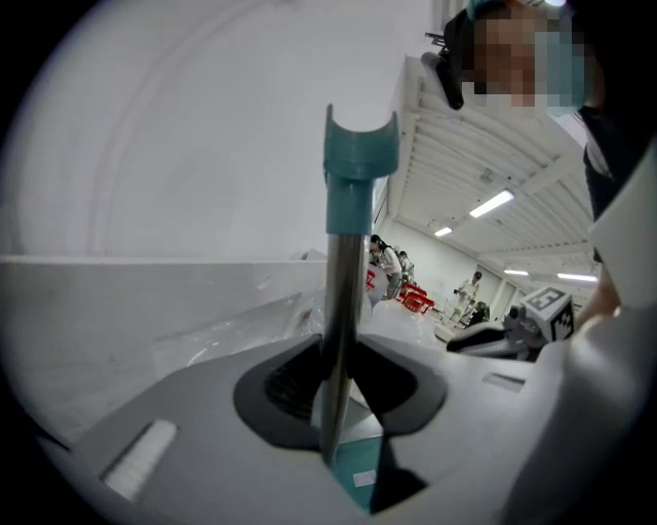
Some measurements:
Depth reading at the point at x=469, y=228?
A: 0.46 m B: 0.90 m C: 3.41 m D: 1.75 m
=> C
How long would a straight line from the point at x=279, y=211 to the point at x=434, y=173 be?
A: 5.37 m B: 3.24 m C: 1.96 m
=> B
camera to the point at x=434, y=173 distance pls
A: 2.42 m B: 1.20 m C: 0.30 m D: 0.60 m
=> A
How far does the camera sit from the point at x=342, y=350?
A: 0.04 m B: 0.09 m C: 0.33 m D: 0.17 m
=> B
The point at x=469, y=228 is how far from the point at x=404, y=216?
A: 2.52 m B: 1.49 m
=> A
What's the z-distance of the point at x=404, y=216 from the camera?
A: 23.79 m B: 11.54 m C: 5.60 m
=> C
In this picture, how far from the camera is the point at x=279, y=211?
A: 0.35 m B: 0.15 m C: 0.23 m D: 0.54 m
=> D
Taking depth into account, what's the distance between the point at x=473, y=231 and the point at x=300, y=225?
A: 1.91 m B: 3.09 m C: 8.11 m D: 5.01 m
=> D
